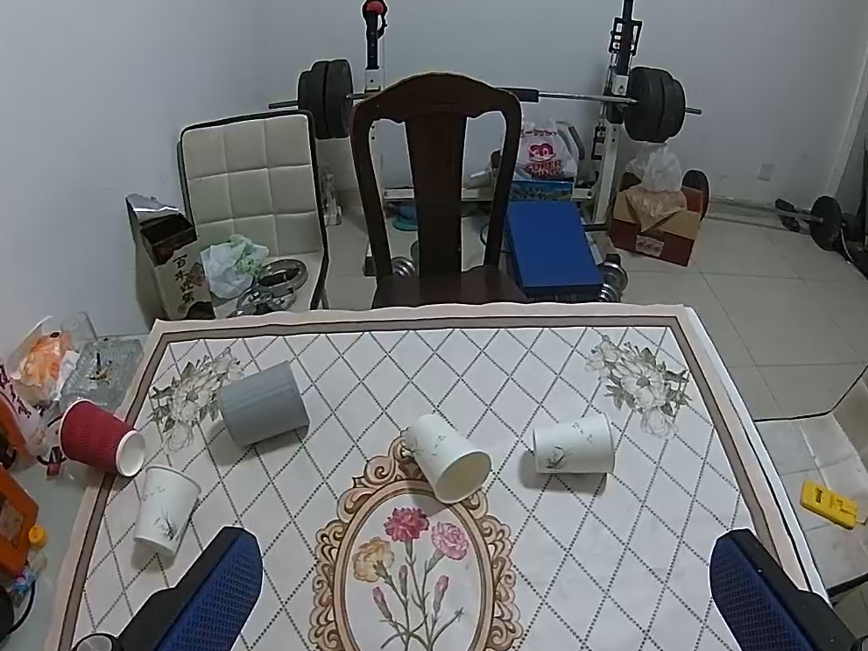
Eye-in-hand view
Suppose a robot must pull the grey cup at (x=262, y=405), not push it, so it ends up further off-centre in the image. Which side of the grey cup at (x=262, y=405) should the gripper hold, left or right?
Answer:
left
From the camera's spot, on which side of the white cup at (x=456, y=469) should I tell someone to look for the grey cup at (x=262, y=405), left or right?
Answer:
left
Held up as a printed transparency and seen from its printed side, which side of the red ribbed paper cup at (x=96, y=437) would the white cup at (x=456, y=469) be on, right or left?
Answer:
right
